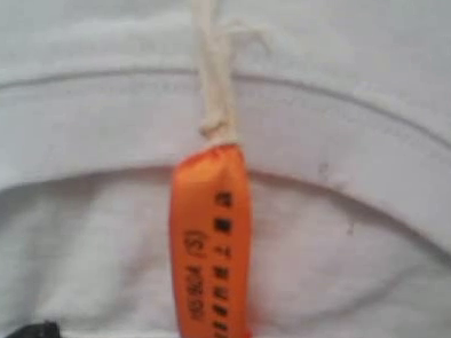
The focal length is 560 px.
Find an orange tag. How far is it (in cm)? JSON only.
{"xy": [215, 248], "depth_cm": 10.8}
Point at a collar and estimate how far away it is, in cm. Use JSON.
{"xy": [395, 146], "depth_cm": 11.4}
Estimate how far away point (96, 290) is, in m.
0.123
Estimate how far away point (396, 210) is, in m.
0.117
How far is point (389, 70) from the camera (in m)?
0.111
